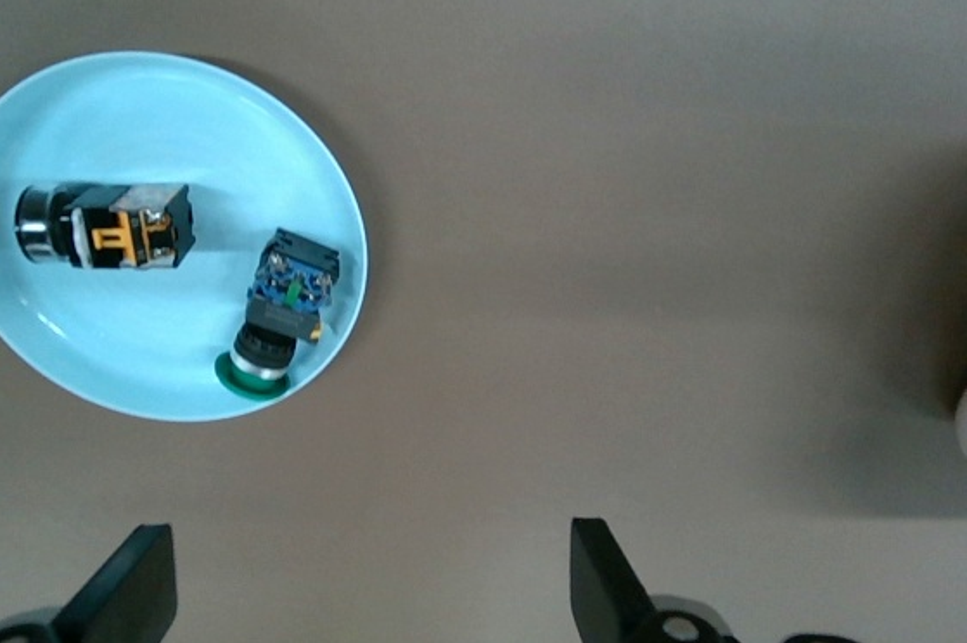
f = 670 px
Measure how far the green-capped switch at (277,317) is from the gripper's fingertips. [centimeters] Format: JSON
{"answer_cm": 16}

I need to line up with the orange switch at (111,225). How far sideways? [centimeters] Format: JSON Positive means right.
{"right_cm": -12}

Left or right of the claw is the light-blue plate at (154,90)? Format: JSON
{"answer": "left"}

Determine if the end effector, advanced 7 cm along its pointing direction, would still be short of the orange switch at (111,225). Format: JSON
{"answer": true}

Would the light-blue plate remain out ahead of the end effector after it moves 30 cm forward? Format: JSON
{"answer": false}

